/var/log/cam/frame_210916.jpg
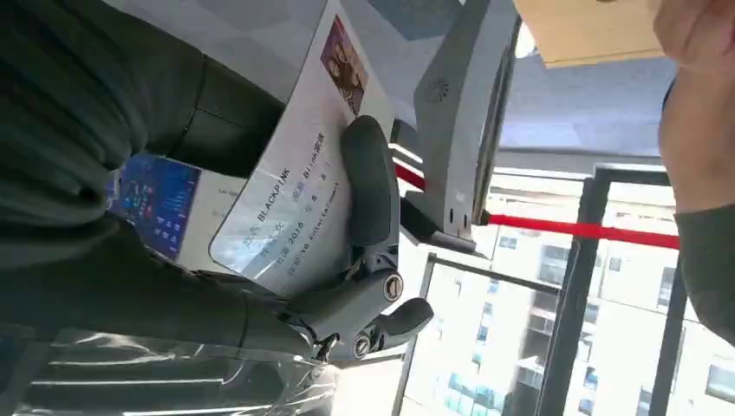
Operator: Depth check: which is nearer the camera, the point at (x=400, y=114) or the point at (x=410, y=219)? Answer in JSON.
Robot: {"estimate": "point at (x=410, y=219)"}
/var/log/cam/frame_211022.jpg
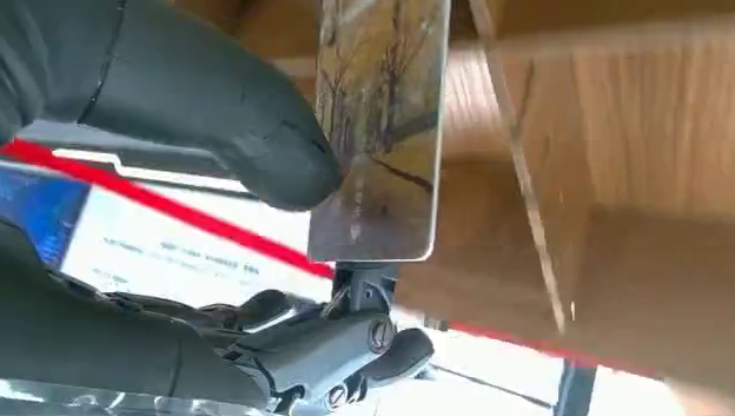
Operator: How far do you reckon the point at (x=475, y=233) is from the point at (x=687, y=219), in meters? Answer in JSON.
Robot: {"estimate_m": 0.10}
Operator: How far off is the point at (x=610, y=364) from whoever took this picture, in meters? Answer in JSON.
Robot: {"estimate_m": 0.24}
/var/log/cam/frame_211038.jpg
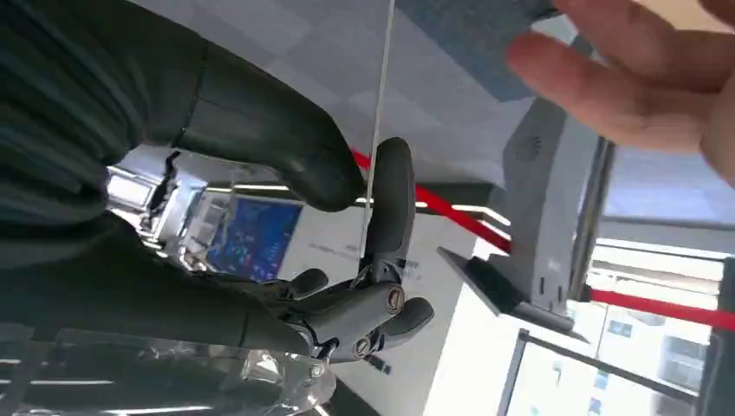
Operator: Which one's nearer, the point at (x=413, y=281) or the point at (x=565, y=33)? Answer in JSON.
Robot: {"estimate": "point at (x=565, y=33)"}
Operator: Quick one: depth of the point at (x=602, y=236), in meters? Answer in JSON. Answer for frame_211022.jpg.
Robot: {"estimate_m": 0.25}
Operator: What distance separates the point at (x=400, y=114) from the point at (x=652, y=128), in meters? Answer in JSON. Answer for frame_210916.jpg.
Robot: {"estimate_m": 1.71}
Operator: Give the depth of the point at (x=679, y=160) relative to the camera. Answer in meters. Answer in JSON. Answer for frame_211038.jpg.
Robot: {"estimate_m": 1.78}
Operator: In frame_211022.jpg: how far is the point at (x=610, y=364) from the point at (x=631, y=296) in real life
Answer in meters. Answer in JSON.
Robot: {"estimate_m": 0.03}
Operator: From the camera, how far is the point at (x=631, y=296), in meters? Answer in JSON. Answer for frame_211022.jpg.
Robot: {"estimate_m": 0.24}
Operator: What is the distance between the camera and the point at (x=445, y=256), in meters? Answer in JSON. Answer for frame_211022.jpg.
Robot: {"estimate_m": 0.28}
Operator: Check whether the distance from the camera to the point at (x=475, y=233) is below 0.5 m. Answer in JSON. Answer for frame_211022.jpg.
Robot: {"estimate": true}
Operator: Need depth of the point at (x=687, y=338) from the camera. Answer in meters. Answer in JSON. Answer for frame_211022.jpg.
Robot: {"estimate_m": 0.23}
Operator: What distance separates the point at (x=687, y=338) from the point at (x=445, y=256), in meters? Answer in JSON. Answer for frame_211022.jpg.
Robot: {"estimate_m": 0.11}
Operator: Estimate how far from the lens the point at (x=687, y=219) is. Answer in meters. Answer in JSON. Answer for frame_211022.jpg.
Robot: {"estimate_m": 0.24}
